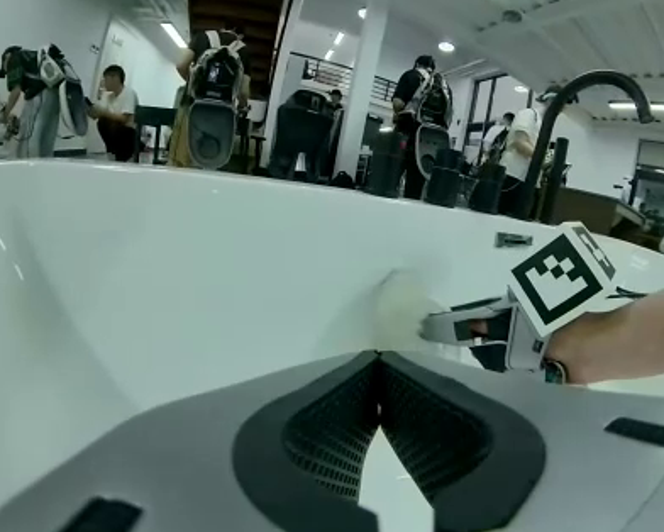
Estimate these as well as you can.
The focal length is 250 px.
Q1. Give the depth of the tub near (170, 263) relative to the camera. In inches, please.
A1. 10.4 in

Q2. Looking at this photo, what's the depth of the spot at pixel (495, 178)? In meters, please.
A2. 0.344 m

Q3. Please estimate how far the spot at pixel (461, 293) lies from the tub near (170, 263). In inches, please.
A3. 15.5 in

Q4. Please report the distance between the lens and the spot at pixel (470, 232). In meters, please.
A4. 0.335 m

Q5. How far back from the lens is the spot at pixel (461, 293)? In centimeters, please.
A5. 36.9 cm

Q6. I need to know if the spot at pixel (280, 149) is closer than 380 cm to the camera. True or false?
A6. true

